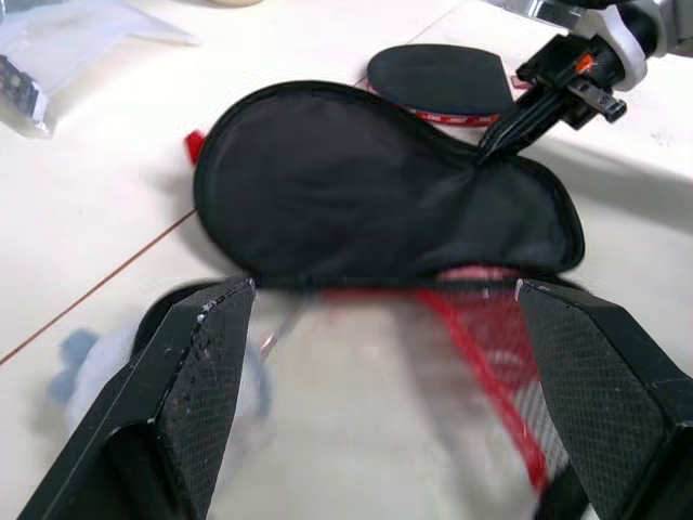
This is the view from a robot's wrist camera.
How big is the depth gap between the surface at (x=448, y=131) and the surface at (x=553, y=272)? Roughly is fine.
Measured from the camera, the surface at (x=448, y=131) sits behind the surface at (x=553, y=272) by 0.11 meters.

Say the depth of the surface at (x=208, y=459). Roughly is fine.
The surface at (x=208, y=459) has a depth from the camera of 0.07 meters.

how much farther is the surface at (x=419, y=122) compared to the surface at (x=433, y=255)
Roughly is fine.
Measured from the camera, the surface at (x=419, y=122) sits behind the surface at (x=433, y=255) by 0.07 meters.

